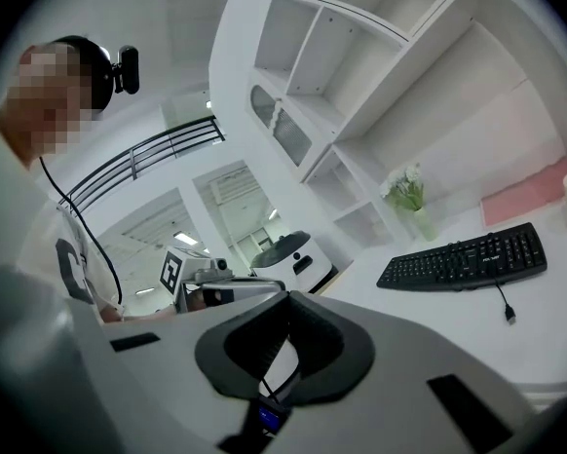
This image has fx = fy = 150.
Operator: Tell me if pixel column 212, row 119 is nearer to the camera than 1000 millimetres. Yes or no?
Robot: no
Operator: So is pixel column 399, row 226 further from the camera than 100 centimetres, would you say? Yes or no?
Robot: no
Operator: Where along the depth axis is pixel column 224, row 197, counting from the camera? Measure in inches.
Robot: Close to 118.2 inches.
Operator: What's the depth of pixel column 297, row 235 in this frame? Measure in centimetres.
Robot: About 110.6 centimetres.
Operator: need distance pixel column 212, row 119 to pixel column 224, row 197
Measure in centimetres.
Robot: Roughly 154.2 centimetres.
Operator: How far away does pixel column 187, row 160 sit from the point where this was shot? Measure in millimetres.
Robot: Roughly 1768 millimetres from the viewpoint.
